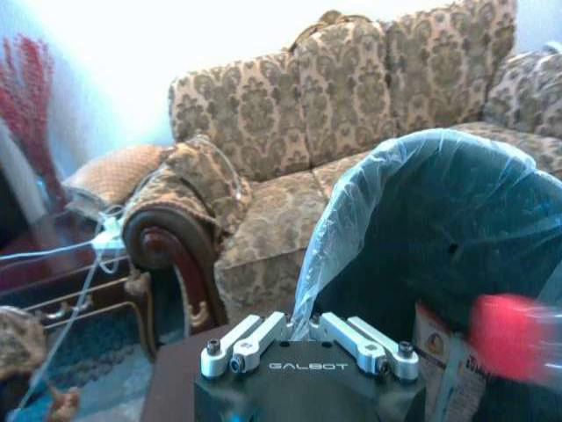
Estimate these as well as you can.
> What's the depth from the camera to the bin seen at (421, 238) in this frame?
0.9 feet
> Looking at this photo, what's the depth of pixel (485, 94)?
5.4 feet
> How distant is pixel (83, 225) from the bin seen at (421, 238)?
5.4 feet
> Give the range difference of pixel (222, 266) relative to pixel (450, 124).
-1.7 feet
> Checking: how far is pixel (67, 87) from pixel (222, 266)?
4.6 feet
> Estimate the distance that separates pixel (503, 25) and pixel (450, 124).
1.6 feet
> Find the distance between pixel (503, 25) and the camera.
5.2 feet
